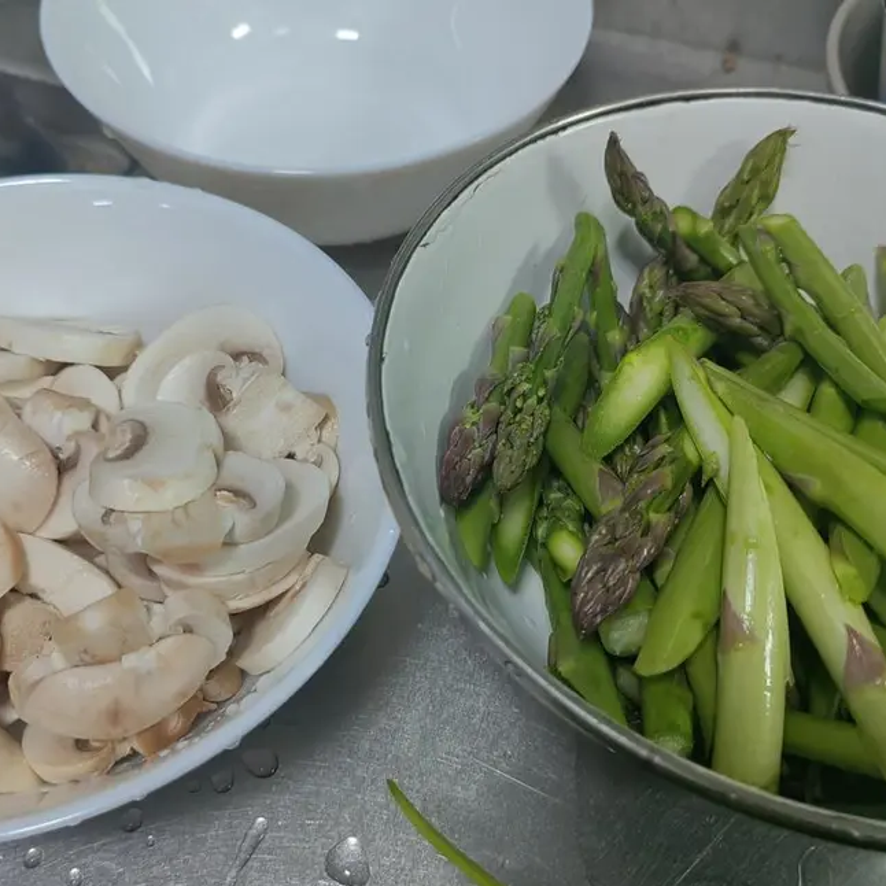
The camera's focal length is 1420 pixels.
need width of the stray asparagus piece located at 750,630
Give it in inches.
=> Approximately 0.5 in.
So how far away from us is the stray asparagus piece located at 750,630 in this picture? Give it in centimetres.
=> 26.2 cm.
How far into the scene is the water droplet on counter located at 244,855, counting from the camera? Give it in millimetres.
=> I'd say 310 mm.
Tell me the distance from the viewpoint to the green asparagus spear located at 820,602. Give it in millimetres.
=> That's 266 mm.
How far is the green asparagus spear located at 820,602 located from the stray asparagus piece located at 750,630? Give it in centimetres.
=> I get 1.5 cm.
